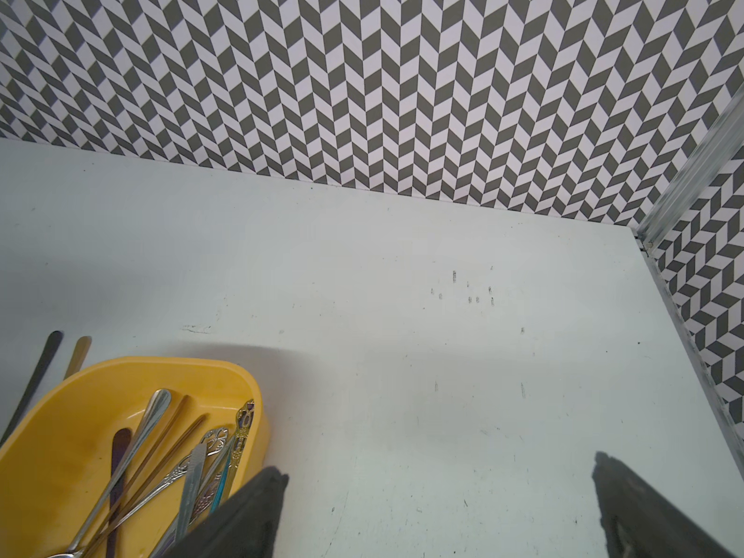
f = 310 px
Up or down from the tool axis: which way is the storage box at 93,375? Down
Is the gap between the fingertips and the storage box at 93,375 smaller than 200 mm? No
